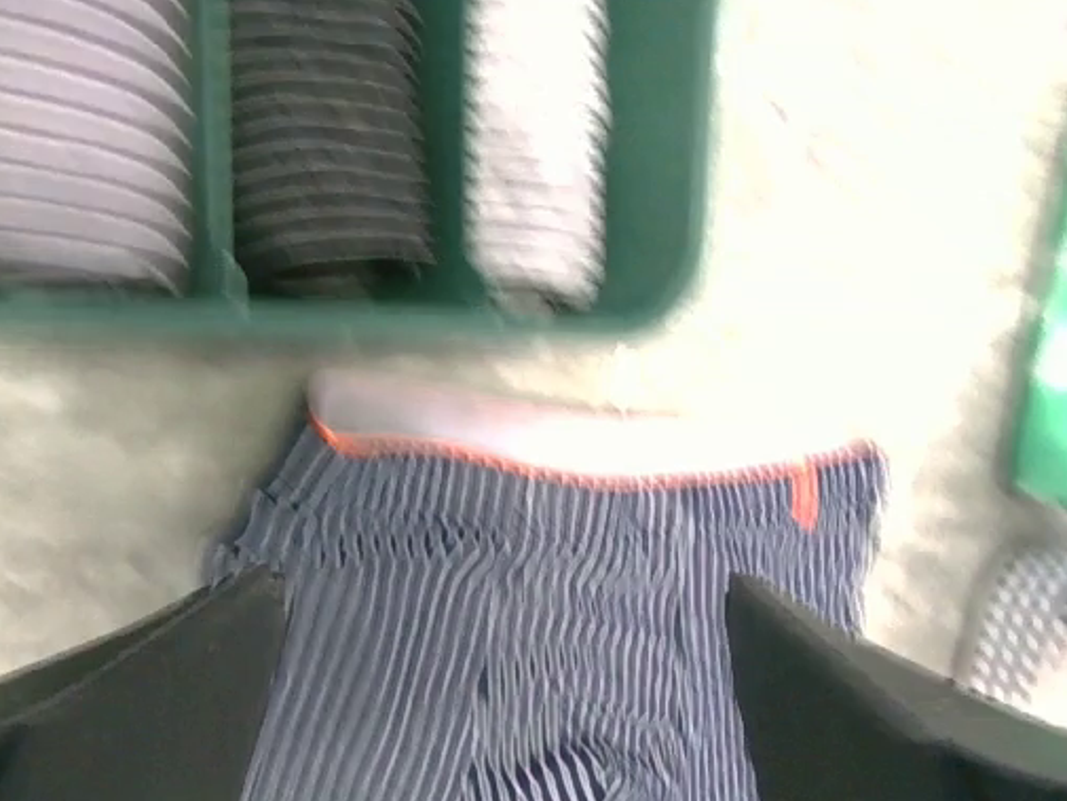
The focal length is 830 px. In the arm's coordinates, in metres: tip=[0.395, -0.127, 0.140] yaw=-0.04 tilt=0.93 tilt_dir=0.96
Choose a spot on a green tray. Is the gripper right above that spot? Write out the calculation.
Green tray: pixel (662, 17)
Where the gripper would land: (275, 497)
Error right in the image ≈ 0.085 m
Error up in the image ≈ 0.133 m
Image right, in the arm's axes = (cos(yaw), sin(yaw)) = (cos(-0.04), sin(-0.04)) = (0.999, -0.040)
Image up, in the arm's axes = (-sin(yaw), cos(yaw)) = (0.040, 0.999)
Move = error right · image right + error up · image up = 0.085 · (0.999, -0.040) + 0.133 · (0.040, 0.999) = (0.090, 0.129) m
New position = tip + move = (0.395, -0.127) + (0.090, 0.129) = (0.485, 0.002) m
Length of the move = √(0.090² + 0.129²) = 0.157 m
Lined up (within 0.02 m)? 0.157 ≥ 0.02, so no
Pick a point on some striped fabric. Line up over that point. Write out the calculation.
Striped fabric: pixel (499, 799)
Where the gripper would land: (275, 497)
Error right in the image ≈ 0.083 m
Error up in the image ≈ -0.126 m
Image right, in the arm's axes = (cos(yaw), sin(yaw)) = (cos(-0.04), sin(-0.04)) = (0.999, -0.040)
Image up, in the arm's axes = (-sin(yaw), cos(yaw)) = (0.040, 0.999)
Move = error right · image right + error up · image up = 0.083 · (0.999, -0.040) + (-0.126) · (0.040, 0.999) = (0.078, -0.129) m
New position = tip + move = (0.395, -0.127) + (0.078, -0.129) = (0.473, -0.256) m
Length of the move = √(0.078² + (-0.129)²) = 0.151 m
Lined up already (within 0.02 m)? 0.151 ≥ 0.02, so no
